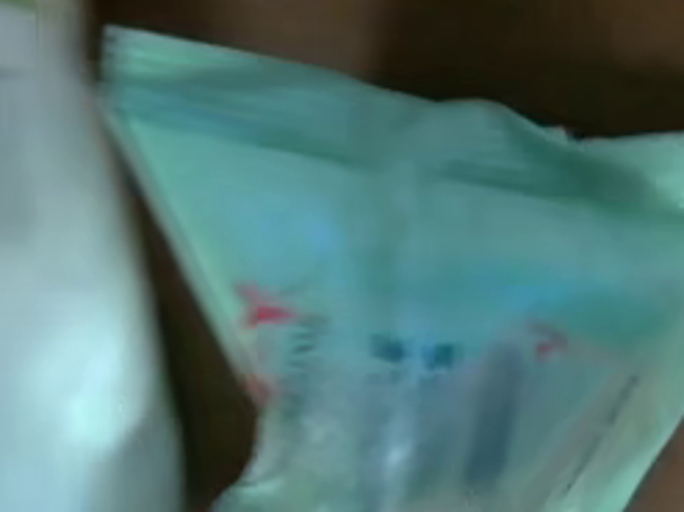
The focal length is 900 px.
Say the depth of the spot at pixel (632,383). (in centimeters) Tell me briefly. Roughly 10.0 centimetres from the viewpoint.
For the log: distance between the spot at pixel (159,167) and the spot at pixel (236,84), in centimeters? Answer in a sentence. My estimate is 1.3 centimetres.
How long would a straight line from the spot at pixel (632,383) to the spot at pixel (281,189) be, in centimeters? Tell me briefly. 4.6 centimetres
